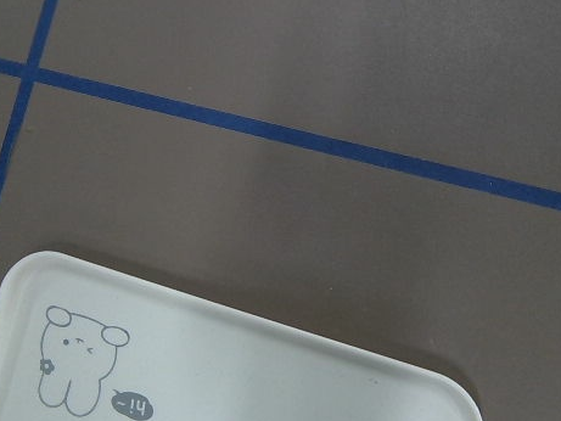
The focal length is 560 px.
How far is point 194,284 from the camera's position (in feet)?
1.170

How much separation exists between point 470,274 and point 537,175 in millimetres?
69

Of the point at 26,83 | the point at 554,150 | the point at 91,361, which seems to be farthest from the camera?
the point at 26,83

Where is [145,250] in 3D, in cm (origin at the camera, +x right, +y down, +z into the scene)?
(-8.8, 2.6, 36.4)

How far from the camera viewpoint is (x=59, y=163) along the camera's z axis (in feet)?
1.239

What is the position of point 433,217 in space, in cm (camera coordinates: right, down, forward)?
(9.2, 0.4, 33.7)

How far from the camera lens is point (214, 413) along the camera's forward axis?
34.6cm

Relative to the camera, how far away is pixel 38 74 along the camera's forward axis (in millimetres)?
385

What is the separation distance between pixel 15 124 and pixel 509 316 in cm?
34.3

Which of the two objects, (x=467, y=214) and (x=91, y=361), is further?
(x=91, y=361)

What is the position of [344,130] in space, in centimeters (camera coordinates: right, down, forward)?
(4.0, -4.9, 34.9)

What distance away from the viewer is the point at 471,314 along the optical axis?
329 mm

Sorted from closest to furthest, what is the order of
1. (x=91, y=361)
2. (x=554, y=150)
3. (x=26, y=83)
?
(x=554, y=150) → (x=91, y=361) → (x=26, y=83)

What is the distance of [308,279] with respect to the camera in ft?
1.135

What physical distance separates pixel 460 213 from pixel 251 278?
0.435 feet

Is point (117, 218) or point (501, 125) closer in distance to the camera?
point (501, 125)

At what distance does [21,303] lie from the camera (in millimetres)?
368

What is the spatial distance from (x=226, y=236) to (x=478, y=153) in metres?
0.161

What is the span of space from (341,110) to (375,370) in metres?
0.159

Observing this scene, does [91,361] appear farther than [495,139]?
Yes

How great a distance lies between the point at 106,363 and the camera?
0.359 meters

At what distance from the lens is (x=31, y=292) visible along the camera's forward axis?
36.8 cm

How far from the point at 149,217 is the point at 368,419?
18.5cm
